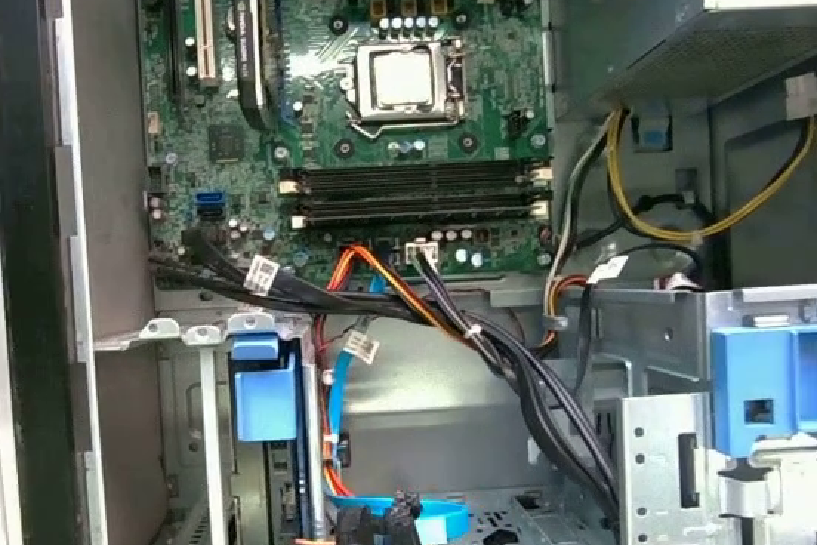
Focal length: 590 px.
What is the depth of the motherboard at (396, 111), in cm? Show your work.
True size ≈ 24.3 cm
Edge pixels: (145, 111), (546, 111)
Size in pixels = 546 - 145 = 401 px
Distance = focal length · true size / size in pixels = 590 · 24.3 / 401 = 35.8 cm
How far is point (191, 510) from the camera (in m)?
0.369
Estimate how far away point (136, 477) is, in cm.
30.7
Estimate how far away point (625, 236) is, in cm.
36.7
